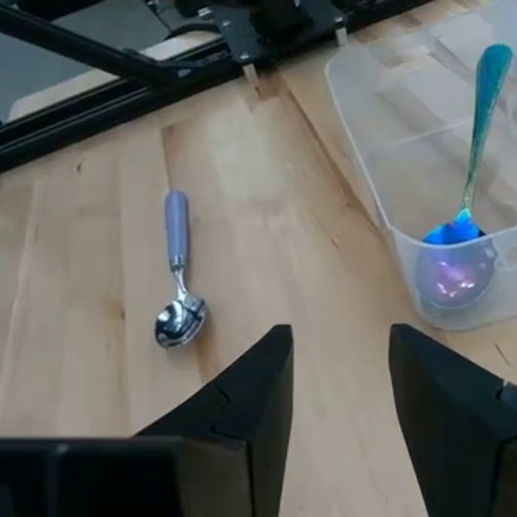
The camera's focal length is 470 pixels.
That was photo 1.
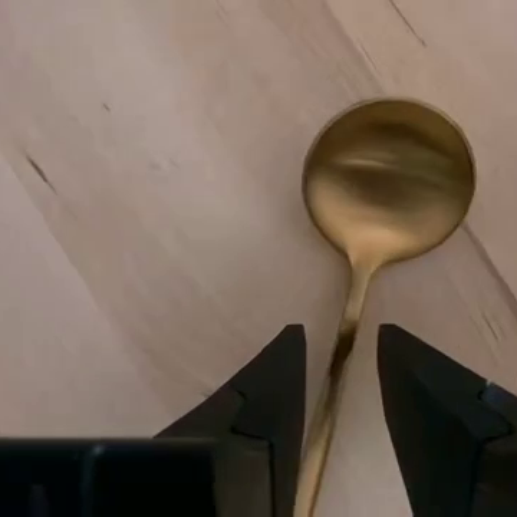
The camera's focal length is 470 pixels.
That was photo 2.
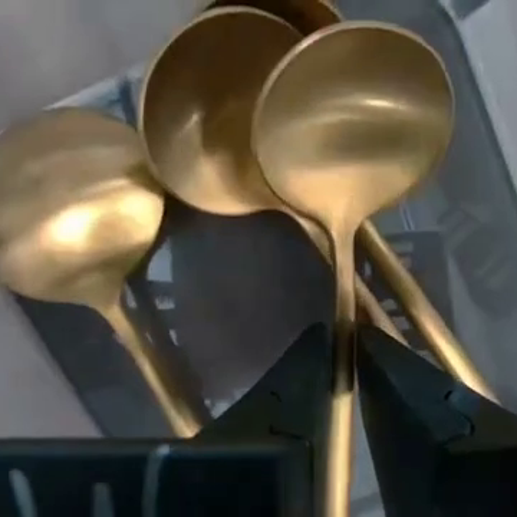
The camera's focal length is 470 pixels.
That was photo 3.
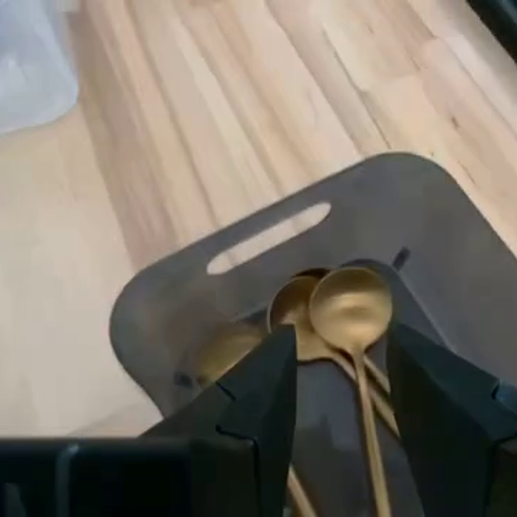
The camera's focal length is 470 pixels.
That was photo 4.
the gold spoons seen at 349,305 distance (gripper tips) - 12.0 cm
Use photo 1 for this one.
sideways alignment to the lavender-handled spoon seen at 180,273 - Left by 9.8 cm
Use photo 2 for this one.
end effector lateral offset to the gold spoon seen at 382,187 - Right by 0.7 cm
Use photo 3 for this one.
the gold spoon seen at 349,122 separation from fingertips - 4.9 cm
